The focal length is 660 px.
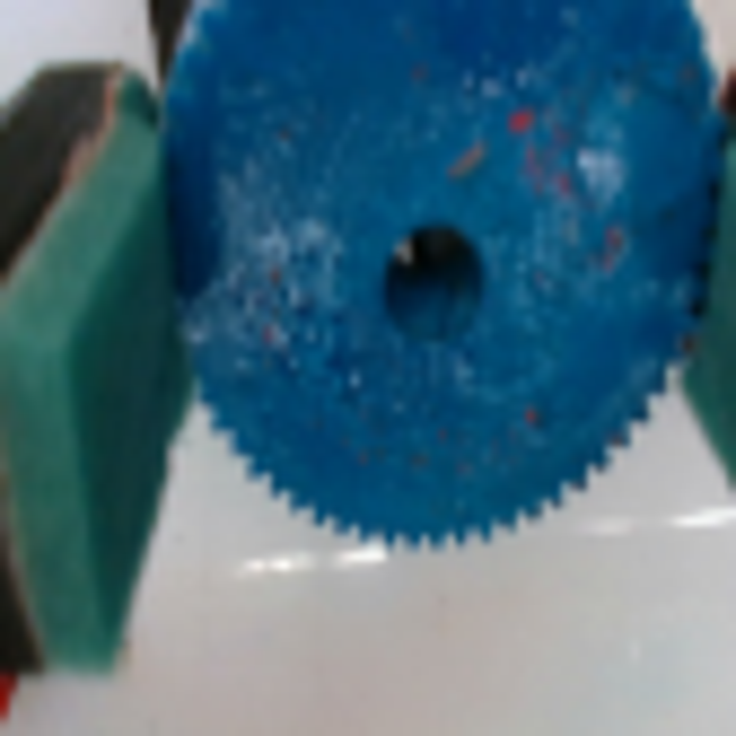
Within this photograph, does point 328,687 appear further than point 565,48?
Yes

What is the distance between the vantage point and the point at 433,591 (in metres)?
0.350

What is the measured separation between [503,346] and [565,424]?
0.019 m

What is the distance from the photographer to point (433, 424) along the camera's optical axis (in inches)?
4.50

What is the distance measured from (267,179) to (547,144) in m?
0.043

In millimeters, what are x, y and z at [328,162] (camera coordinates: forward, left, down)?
(98, 7, -31)

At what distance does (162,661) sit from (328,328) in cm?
33.4

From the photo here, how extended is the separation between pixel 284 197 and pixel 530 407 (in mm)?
54

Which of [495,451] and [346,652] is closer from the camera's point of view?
[495,451]

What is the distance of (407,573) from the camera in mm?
350

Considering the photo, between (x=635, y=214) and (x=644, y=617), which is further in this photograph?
(x=644, y=617)

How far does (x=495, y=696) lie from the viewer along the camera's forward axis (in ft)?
1.208

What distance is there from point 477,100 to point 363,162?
0.77 inches

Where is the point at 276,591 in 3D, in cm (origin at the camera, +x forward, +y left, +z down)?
(35.3, 5.3, 12.3)

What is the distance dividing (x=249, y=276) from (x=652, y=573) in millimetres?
332

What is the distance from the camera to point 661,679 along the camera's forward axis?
36.9 centimetres

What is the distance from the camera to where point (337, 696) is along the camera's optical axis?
37.0cm

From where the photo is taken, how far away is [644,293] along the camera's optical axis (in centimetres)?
10.6

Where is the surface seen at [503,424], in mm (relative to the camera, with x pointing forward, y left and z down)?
(115, -23, 10)

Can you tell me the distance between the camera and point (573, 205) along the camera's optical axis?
100 millimetres

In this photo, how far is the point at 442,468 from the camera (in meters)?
0.118
